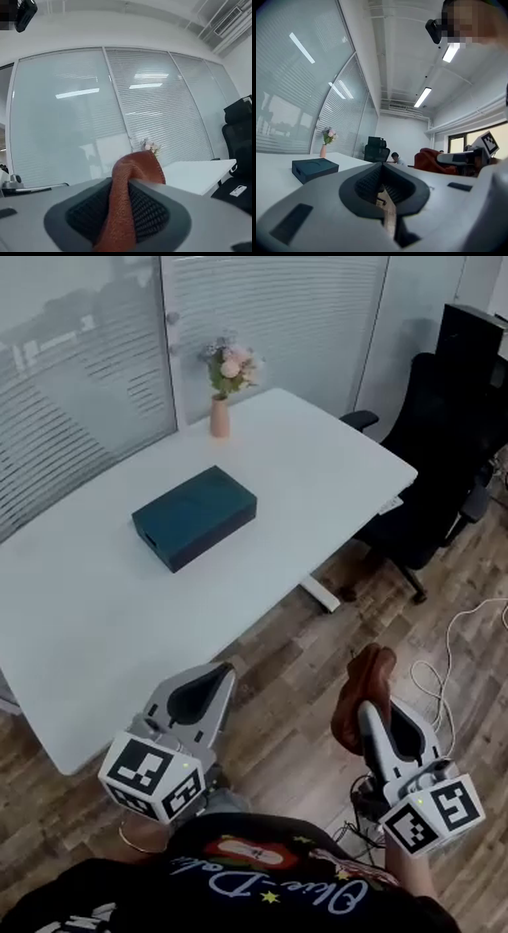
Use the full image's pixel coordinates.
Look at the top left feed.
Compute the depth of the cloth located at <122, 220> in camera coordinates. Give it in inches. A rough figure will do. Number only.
3
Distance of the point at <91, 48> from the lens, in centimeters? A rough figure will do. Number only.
124
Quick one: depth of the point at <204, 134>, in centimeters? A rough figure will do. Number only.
139
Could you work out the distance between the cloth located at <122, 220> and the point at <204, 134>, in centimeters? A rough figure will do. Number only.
171
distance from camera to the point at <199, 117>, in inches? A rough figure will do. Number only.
57
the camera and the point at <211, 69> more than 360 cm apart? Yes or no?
No
